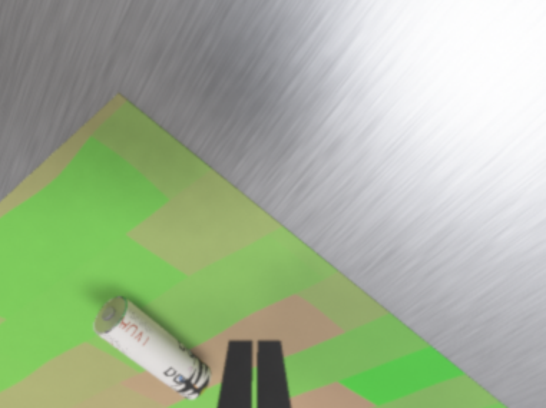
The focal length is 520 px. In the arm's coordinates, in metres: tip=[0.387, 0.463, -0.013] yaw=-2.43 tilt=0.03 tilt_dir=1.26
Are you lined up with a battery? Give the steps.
Battery: pixel (152, 347)
Spot straight below the gripper: (260, 224)
Offset right in the image ≈ -0.035 m
Offset up in the image ≈ -0.049 m
Image right, in the arm's axes = (cos(yaw), sin(yaw)) = (cos(-2.43), sin(-2.43)) = (-0.757, -0.653)
Image up, in the arm's axes = (-sin(yaw), cos(yaw)) = (0.653, -0.757)
Move = offset right * image right + offset up * image up = -0.035 * (-0.757, -0.653) + (-0.049) * (0.653, -0.757) = (-0.006, 0.060) m
Target = tip + move = (0.387, 0.463) + (-0.006, 0.060) = (0.381, 0.523) m
Distance to move = sqrt((-0.006)^2 + 0.060^2) = 0.060 m
Lined up (within 0.02 m)? 0.060 >= 0.02, so no
